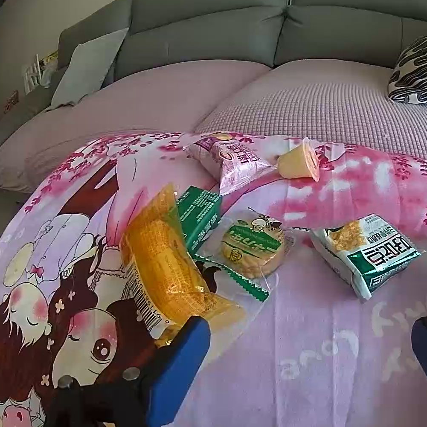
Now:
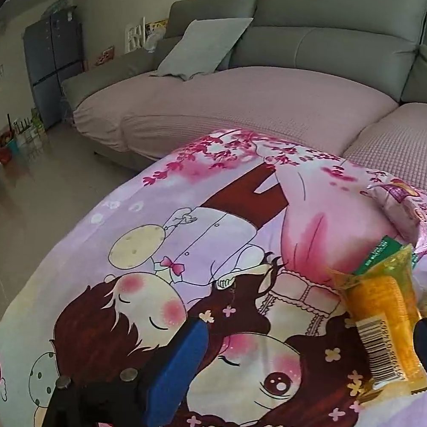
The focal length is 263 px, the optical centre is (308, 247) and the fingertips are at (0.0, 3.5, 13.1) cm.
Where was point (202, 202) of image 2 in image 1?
[59, 211]
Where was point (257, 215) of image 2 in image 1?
[92, 207]
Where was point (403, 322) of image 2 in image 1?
[153, 260]
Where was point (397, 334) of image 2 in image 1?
[147, 273]
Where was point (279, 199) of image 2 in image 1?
[112, 187]
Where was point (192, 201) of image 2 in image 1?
[53, 213]
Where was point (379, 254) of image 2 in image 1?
[178, 206]
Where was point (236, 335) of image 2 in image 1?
[77, 314]
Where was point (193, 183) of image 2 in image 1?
[56, 198]
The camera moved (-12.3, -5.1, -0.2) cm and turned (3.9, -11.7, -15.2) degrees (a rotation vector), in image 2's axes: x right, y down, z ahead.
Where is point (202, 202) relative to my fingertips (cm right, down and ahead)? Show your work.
Same point in image 1: (59, 211)
Lens distortion: too large to triangulate
Depth by eye ≈ 27.6 cm
Right of the camera ≈ -12.0 cm
Down from the camera ≈ -5.1 cm
From the fingertips = (right, down, depth) − fingertips = (-12.0, -5.1, 27.6) − (0.0, 3.5, 13.1) = (-12.0, -8.6, 14.5) cm
Between the fingers? no
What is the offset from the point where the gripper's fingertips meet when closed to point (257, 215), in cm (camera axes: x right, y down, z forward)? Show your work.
Same point in image 1: (92, 207)
Lens distortion: too large to triangulate
Depth by eye ≈ 26.9 cm
Right of the camera ≈ -5.4 cm
Down from the camera ≈ -3.4 cm
From the fingertips = (right, down, depth) − fingertips = (-5.4, -3.4, 26.9) − (0.0, 3.5, 13.1) = (-5.4, -6.9, 13.8) cm
Between the fingers? no
